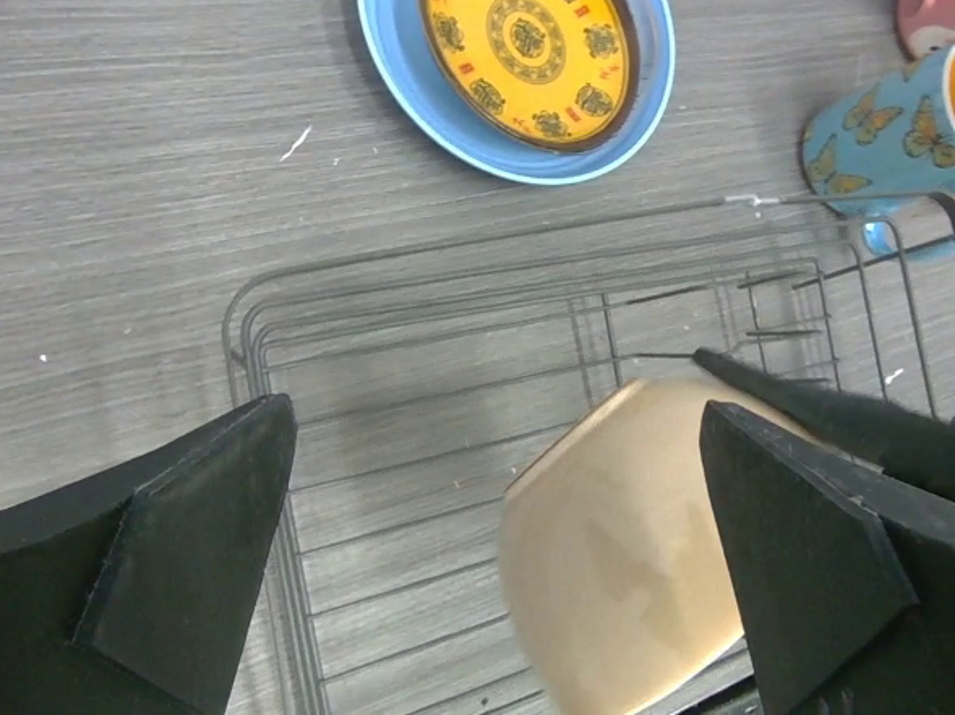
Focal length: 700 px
When laying out callouts, which side of the blue mug, right or left, is nearer the gripper?
Answer:
left
If the blue mug were pushed directly away from the centre of the photo, which way would it move in the image, right or left?
Answer:
right
